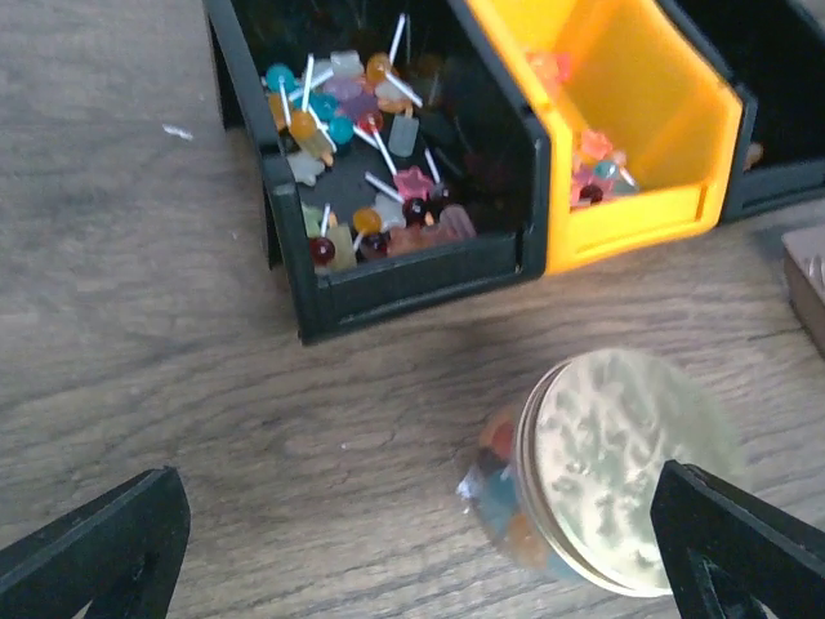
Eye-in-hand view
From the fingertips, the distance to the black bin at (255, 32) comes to 26 cm.
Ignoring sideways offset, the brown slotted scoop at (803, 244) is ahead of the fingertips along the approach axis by 23 cm.
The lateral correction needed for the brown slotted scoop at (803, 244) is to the right.
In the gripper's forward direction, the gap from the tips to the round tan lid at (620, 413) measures 7 cm.
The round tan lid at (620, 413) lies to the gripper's right.
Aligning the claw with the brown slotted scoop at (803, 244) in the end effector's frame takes 24 cm to the right and 2 cm down.
